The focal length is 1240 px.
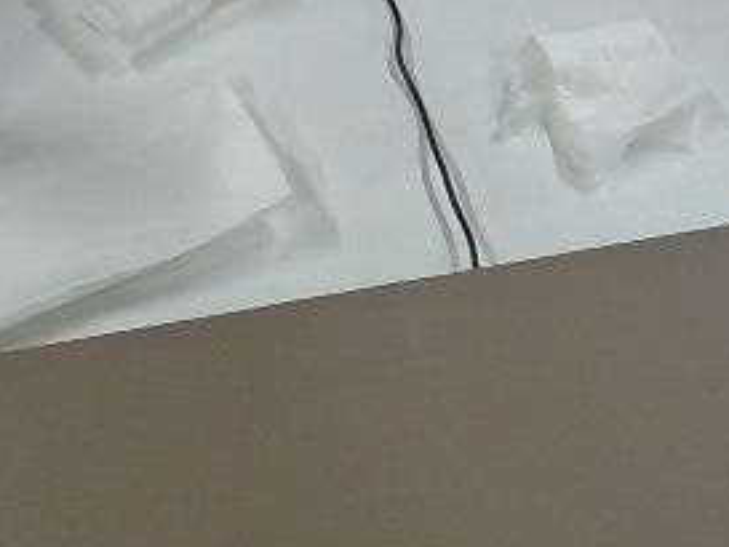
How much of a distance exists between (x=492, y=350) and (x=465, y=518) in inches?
2.84

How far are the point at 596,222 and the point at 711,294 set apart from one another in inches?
6.53

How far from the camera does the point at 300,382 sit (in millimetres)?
470

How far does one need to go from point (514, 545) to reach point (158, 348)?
0.159 m

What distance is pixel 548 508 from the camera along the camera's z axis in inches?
17.06

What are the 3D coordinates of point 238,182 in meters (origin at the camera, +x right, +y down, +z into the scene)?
(-0.065, -0.046, 0.652)

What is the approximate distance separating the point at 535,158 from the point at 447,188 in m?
0.055

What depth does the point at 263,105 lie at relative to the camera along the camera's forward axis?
0.707 metres

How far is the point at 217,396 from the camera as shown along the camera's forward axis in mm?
469

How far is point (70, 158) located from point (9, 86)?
0.268 feet

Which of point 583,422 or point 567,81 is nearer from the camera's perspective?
point 583,422

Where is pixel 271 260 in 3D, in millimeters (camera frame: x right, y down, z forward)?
(-48, -6, 640)

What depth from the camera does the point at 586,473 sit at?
0.441m

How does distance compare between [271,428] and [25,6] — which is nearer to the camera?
[271,428]

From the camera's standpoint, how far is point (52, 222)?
0.640m

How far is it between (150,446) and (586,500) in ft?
0.526

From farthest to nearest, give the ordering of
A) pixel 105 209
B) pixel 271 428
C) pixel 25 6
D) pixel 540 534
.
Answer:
pixel 25 6 > pixel 105 209 > pixel 271 428 > pixel 540 534

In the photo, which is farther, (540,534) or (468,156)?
(468,156)

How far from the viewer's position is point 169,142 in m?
0.681

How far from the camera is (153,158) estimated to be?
26.37 inches

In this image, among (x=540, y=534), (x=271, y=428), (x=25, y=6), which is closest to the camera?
(x=540, y=534)

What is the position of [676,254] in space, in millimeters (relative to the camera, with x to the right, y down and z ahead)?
(125, -7, 498)

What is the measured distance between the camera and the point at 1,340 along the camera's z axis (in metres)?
0.607
